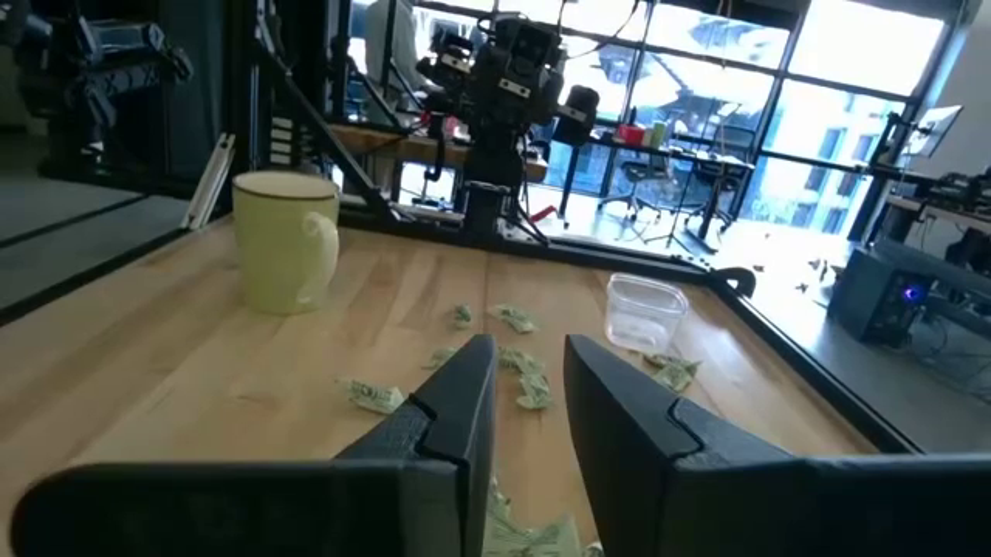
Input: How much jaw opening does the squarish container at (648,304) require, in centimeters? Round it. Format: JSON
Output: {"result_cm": 7}
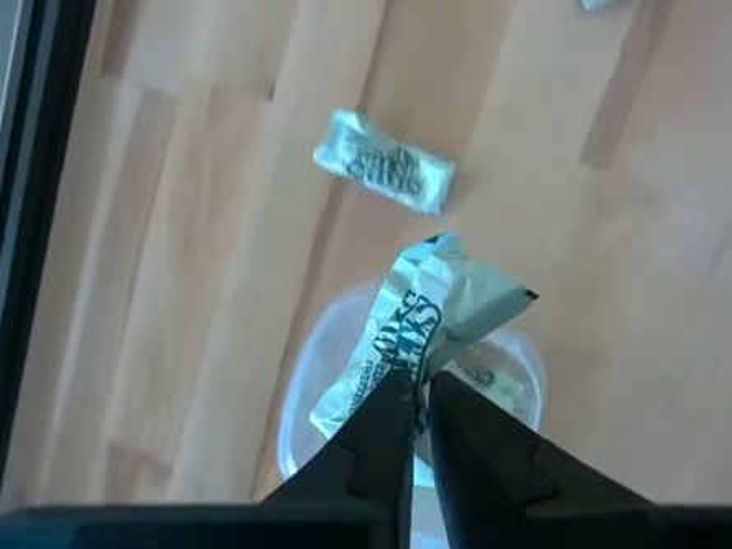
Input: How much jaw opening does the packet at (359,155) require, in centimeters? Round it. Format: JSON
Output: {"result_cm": 2}
